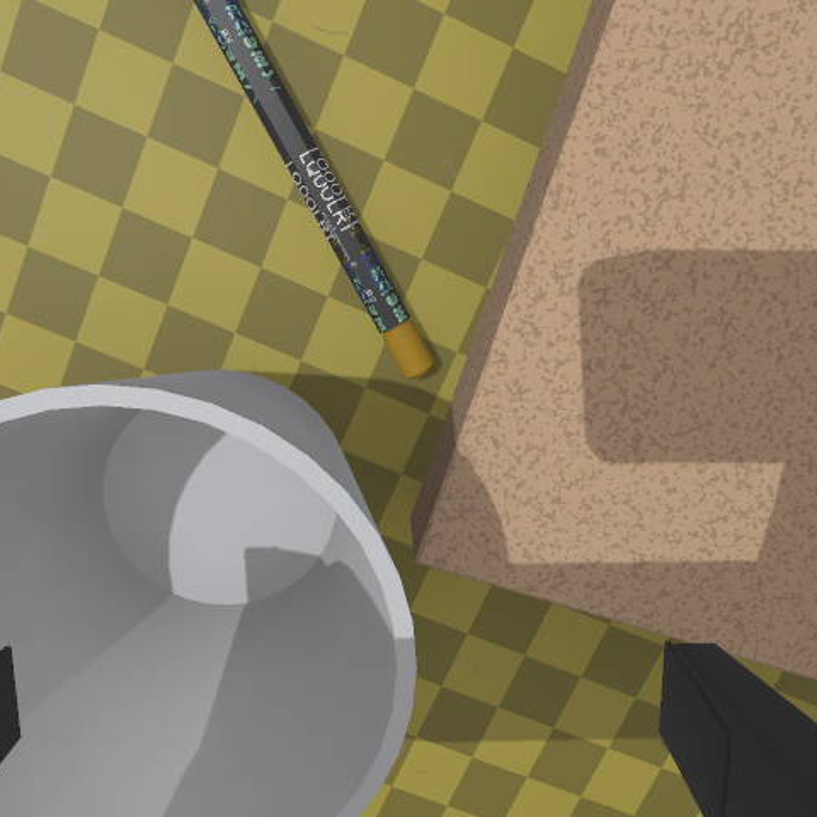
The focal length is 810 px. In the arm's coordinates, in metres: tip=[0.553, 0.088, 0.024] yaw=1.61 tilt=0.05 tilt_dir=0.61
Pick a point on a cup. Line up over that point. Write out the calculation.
Cup: pixel (140, 599)
Spot straight below the gripper: (352, 556)
Error right in the picture ≈ -0.052 m
Error up in the picture ≈ -0.020 m
Picture right, in the arm's axes = (cos(yaw), sin(yaw)) = (cos(1.61), sin(1.61)) = (-0.039, 0.999)
Picture up, in the arm's axes = (-sin(yaw), cos(yaw)) = (-0.999, -0.039)
Move = error right × picture right + error up × picture up = -0.052 × (-0.039, 0.999) + (-0.020) × (-0.999, -0.039) = (0.022, -0.051) m
Target = tip + move = (0.553, 0.088) + (0.022, -0.051) = (0.575, 0.037) m
Length of the move = √(0.022² + (-0.051)²) = 0.056 m
Lined up before moving (within 0.02 m)? 0.056 ≥ 0.02, so no
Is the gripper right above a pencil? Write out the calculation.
Pencil: pixel (317, 182)
Spot straight below the gripper: (352, 556)
Error right in the picture ≈ -0.007 m
Error up in the picture ≈ 0.075 m
Picture right, in the arm's axes = (cos(yaw), sin(yaw)) = (cos(1.61), sin(1.61)) = (-0.039, 0.999)
Picture up, in the arm's axes = (-sin(yaw), cos(yaw)) = (-0.999, -0.039)
Move = error right × picture right + error up × picture up = -0.007 × (-0.039, 0.999) + 0.075 × (-0.999, -0.039) = (-0.075, -0.010) m
Target = tip + move = (0.553, 0.088) + (-0.075, -0.010) = (0.478, 0.078) m
Length of the move = √((-0.075)² + (-0.010)²) = 0.076 m
Lined up (within 0.02 m)? 0.076 ≥ 0.02, so no
